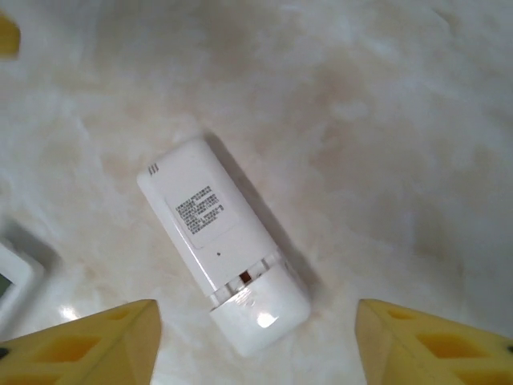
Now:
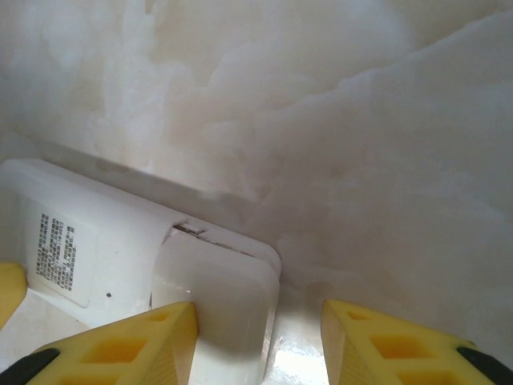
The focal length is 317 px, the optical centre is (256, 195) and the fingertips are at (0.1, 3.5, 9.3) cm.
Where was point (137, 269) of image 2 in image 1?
[248, 254]
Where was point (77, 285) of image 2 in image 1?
[200, 234]
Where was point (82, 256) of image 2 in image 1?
[217, 224]
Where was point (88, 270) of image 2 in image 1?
[215, 233]
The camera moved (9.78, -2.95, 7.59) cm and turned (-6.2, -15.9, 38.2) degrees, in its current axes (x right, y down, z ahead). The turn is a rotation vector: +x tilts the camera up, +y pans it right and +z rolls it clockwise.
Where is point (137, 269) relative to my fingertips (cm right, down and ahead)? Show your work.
Match in image 1: (248, 254)
Lens distortion: small
Without the rotation = (248, 254) rotated by (6.2, 15.9, -38.2) degrees = (360, 186)
Parallax in x = 360 - 137 = 223 px
Pixels from centre = 360 - 256 = 104 px
Depth = (focal length * move right - pixels from centre * move ahead) / parallax = (317 * 9.78 - 104 * 7.59) / 223 = (3100.26 - 789.36) / 223 = 2310.9 / 223 = 10.4 cm
Right of the camera = (x - centre x) * depth / focal length = (137 - 256) * 10.4 / 317 = -3.9 cm
Down from the camera = (y - centre y) * depth / focal length = (269 - 195) * 10.4 / 317 = 2.4 cm
Offset = (right, down, depth) - fingertips = (-3.9, 2.4, 10.4) - (0.1, 3.5, 9.3) = (-4.0, -1.1, 1.1) cm
Between the fingers? maybe
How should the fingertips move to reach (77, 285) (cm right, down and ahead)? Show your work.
Match in image 1: (200, 234)
Lens distortion: small
Without the rotation = (200, 234) rotated by (6.2, 15.9, -38.2) degrees = (307, 199)
Parallax in x = 307 - 77 = 230 px
Pixels from centre = 307 - 256 = 51 px
Depth = (focal length * move right - pixels from centre * move ahead) / parallax = (317 * 9.78 - 51 * 7.59) / 230 = (3100.26 - 387.09) / 230 = 2713.17 / 230 = 11.8 cm
Right of the camera = (x - centre x) * depth / focal length = (77 - 256) * 11.8 / 317 = -6.7 cm
Down from the camera = (y - centre y) * depth / focal length = (285 - 195) * 11.8 / 317 = 3.4 cm
Offset = (right, down, depth) - fingertips = (-6.7, 3.4, 11.8) - (0.1, 3.5, 9.3) = (-6.8, -0.1, 2.5) cm
Between the fingers? no
